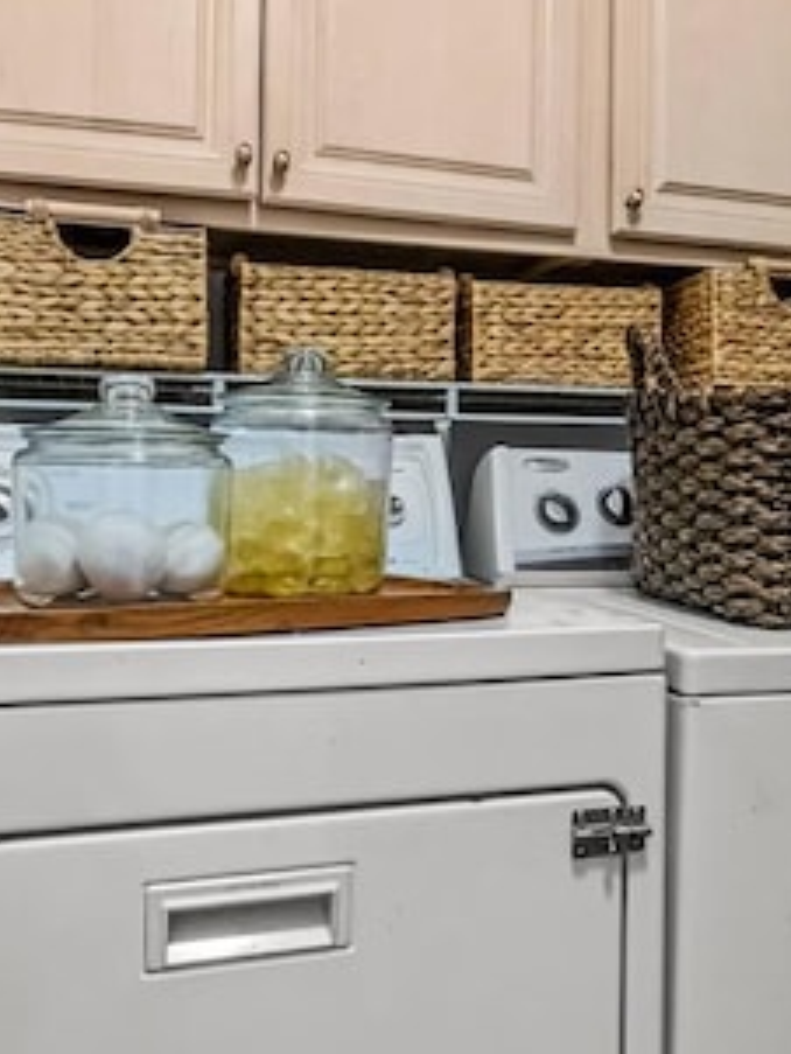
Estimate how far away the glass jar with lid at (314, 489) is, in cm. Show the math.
Edge pixels: (303, 350), (303, 597)
Real size ≈ 23.6 cm
Size in the image = 597 − 350 = 247 px
Focal length ≈ 1250 px
Depth = focal length × real size / size in the image = 1250 × 23.6 / 247 = 119.4 cm
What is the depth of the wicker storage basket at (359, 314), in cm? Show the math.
Edge pixels: (234, 316), (458, 330)
Real size ≈ 30.9 cm
Size in the image = √((458 − 234)² + (330 − 316)²) = 224 px
Depth = focal length × real size / size in the image = 1250 × 30.9 / 224 = 172.4 cm
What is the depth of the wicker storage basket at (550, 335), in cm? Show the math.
Edge pixels: (463, 333), (658, 339)
Real size ≈ 28.4 cm
Size in the image = √((658 − 463)² + (339 − 333)²) = 195 px
Depth = focal length × real size / size in the image = 1250 × 28.4 / 195 = 182.1 cm
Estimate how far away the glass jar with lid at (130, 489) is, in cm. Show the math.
Edge pixels: (119, 376), (117, 603)
Real size ≈ 20.1 cm
Size in the image = √((119 − 117)² + (603 − 376)²) = 227 px
Depth = focal length × real size / size in the image = 1250 × 20.1 / 227 = 110.7 cm
